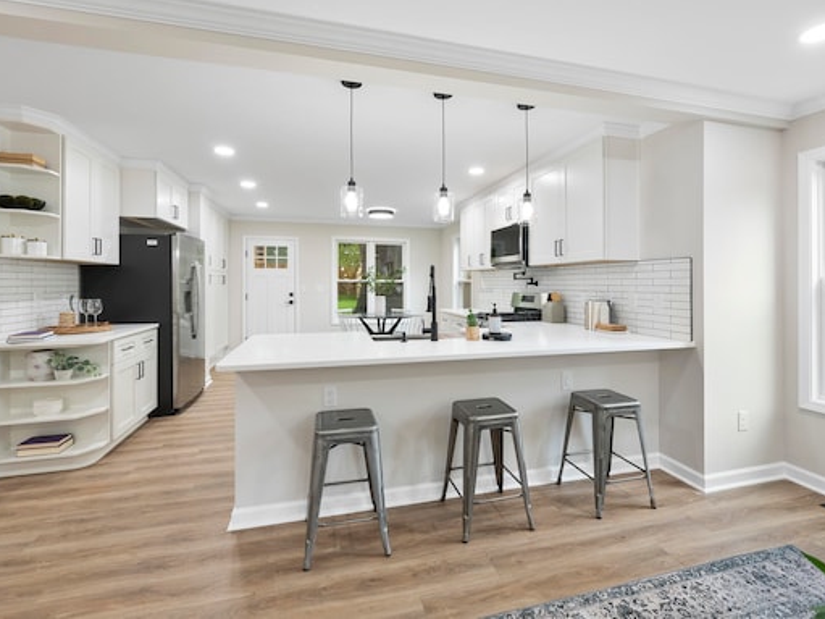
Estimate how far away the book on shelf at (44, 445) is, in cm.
303.3
